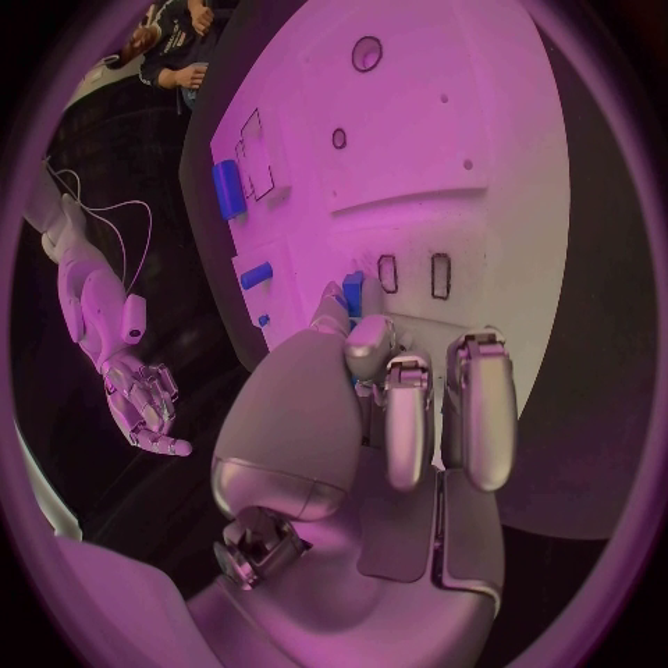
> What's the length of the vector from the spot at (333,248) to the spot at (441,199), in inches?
3.8
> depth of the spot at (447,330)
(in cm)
12.9
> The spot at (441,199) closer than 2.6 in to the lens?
No.
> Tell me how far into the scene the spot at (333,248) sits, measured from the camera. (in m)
0.162
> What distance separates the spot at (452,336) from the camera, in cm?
12.7
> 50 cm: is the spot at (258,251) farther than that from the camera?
No.
